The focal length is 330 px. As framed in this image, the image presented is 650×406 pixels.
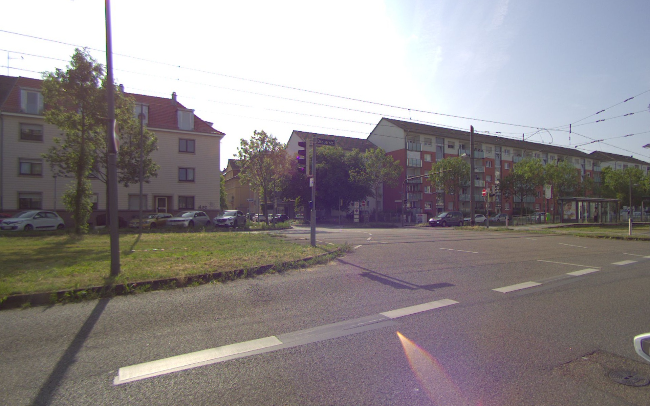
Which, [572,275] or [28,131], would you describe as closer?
[572,275]

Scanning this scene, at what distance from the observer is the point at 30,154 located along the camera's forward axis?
30.2m

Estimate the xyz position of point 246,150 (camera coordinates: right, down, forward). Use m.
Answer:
(-6.97, -4.55, 28.66)

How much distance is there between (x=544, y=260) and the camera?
939 centimetres

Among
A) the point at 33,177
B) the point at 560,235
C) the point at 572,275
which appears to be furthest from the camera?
the point at 33,177

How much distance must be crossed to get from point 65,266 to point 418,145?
54770mm

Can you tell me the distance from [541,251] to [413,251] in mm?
4489

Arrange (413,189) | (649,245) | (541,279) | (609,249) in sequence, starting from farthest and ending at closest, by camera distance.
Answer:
(413,189)
(649,245)
(609,249)
(541,279)

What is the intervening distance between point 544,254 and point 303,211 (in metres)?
43.6

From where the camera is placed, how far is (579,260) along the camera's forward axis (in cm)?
958

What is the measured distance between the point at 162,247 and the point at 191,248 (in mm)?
1192

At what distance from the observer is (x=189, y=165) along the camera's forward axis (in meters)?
36.6

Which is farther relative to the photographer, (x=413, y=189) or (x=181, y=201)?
(x=413, y=189)

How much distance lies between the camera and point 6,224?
21.0 meters

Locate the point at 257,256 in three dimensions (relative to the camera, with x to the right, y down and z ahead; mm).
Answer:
(-1713, 1205, 8210)

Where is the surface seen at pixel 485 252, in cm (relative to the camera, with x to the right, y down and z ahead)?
(507, 145, 1067)

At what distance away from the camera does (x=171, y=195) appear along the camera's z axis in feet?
117

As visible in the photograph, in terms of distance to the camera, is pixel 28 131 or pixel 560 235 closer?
pixel 560 235

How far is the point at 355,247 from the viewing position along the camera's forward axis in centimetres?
1123

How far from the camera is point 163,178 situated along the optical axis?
35360 millimetres

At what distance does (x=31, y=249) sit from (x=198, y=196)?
2761 centimetres

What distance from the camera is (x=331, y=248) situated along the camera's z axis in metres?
9.94

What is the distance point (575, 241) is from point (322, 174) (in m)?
30.8
